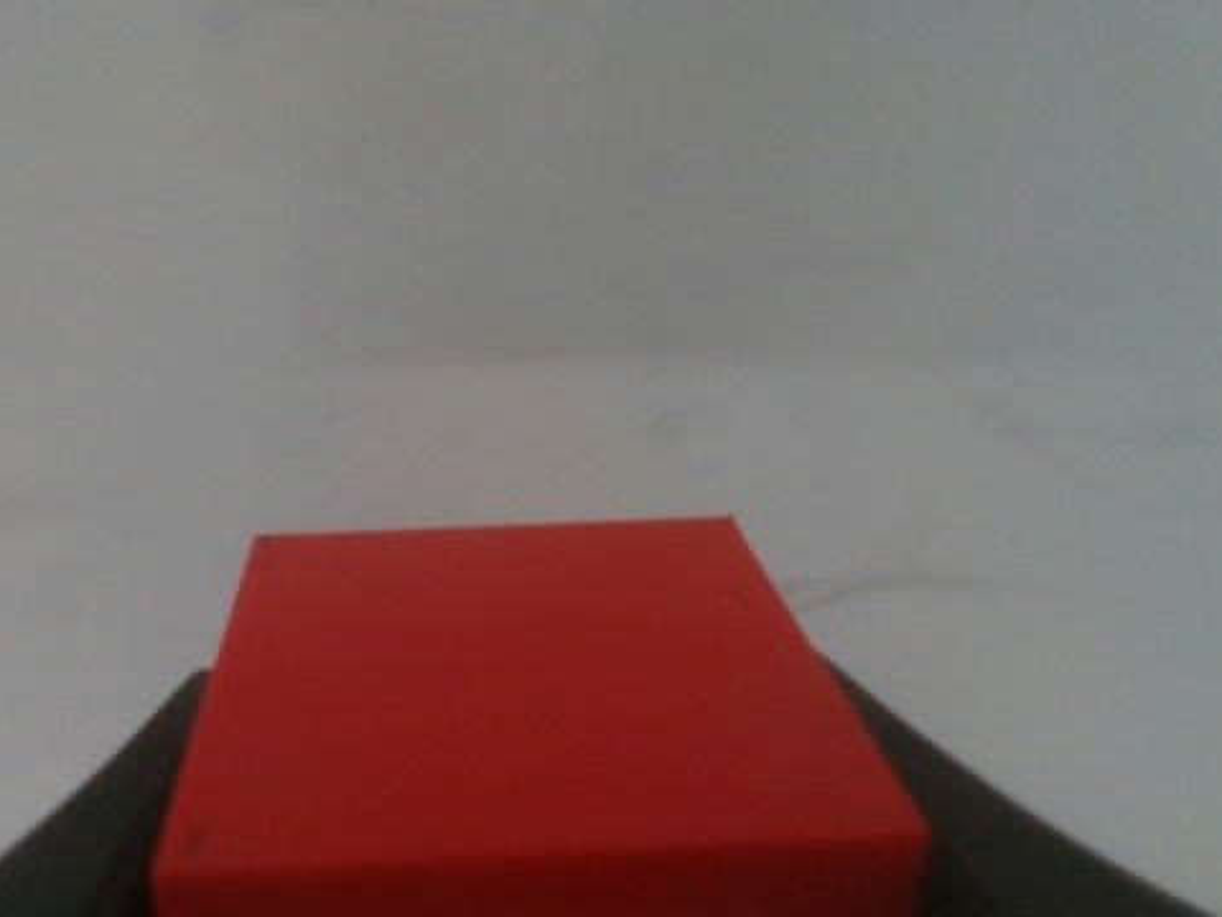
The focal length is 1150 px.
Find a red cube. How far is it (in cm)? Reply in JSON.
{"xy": [525, 722], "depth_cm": 9.2}
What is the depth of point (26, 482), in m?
0.17
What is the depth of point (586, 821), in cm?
8.2
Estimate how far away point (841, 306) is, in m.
0.17
